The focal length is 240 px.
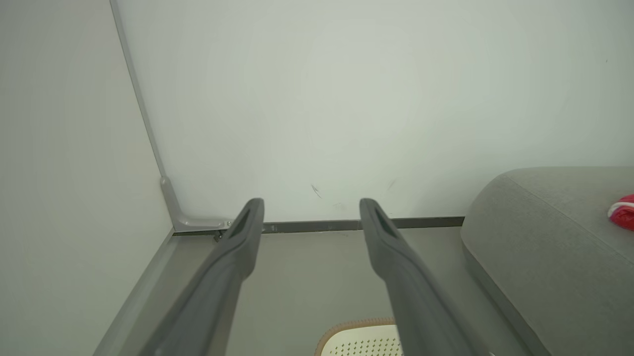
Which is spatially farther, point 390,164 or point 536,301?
point 390,164

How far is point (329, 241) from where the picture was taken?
90.0 cm

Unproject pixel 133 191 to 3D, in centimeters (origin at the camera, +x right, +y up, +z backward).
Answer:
(-49.8, -0.7, -64.2)

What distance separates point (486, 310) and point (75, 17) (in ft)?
3.98

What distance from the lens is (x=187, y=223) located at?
83.5 centimetres

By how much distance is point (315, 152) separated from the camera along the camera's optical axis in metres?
0.79

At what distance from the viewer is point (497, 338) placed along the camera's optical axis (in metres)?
0.59

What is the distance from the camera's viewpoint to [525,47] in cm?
65.1

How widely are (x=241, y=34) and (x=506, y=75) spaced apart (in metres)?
0.76

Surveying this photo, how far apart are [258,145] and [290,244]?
37.1 cm

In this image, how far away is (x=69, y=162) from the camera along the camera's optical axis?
1.491ft

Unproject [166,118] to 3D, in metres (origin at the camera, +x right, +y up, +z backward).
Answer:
(-0.452, 0.209, -0.711)

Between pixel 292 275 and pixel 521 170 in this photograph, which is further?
pixel 292 275

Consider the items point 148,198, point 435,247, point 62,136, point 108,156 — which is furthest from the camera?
point 435,247

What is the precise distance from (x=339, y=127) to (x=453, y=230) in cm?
62.0

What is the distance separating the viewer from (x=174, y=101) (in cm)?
68.9

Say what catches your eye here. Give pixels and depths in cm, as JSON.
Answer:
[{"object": "white wall", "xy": [346, 99], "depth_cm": 71.1}, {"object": "seat", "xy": [544, 237], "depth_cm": 46.7}, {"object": "basket", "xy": [357, 324], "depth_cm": 45.7}]

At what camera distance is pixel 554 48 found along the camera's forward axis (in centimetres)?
65.0
